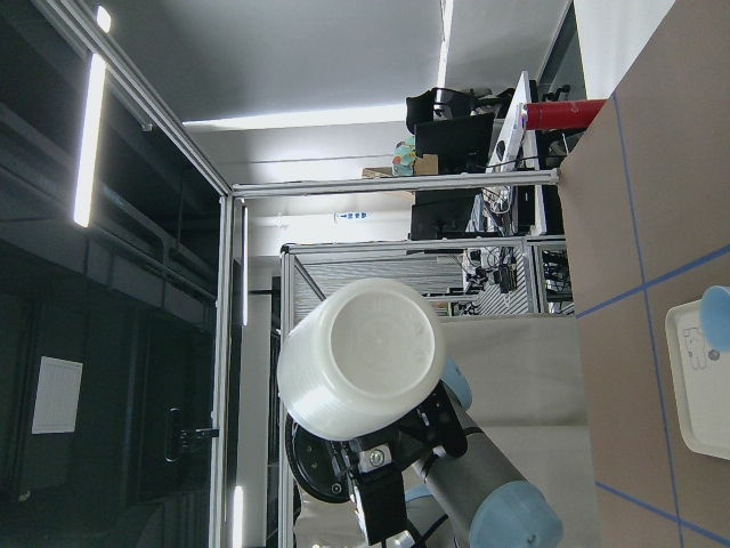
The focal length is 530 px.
The distance between the lens and the point at <665, 525> is 918 mm.
The depth of the point at <592, 89> is 1430 mm.
As the crow flies, the point at <592, 89> to the point at <678, 262> is 764 mm.
The photo places the point at <678, 262> at a depth of 845 mm.
The vector from the point at <680, 418> to the point at <616, 469> has a length of 355 mm.
For the point at <616, 469> versus the point at <645, 255>, closer to the camera is the point at <645, 255>.
The estimated depth of the point at <680, 418> from the camera is 830 mm.
